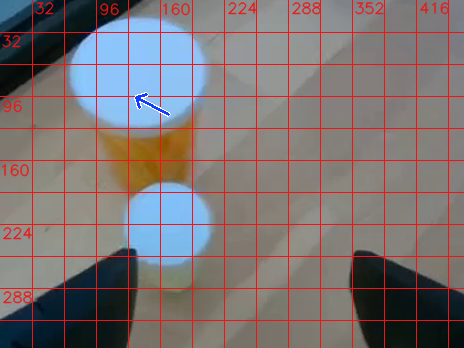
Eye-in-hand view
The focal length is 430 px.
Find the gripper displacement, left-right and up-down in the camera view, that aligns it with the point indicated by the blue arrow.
left 0.033 meters, up 0.039 meters
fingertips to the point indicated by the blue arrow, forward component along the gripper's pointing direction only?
0.046 meters
